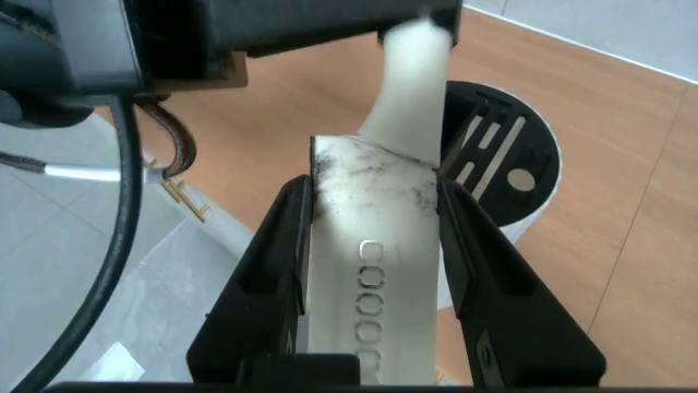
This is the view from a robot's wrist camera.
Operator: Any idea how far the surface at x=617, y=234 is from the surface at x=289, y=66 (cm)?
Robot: 60.4 cm
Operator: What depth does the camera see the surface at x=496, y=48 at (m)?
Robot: 0.670 m
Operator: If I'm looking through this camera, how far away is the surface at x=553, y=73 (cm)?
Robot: 61.7 cm
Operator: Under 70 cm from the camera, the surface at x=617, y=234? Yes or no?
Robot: Yes
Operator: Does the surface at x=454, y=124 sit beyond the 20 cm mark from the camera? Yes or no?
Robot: Yes
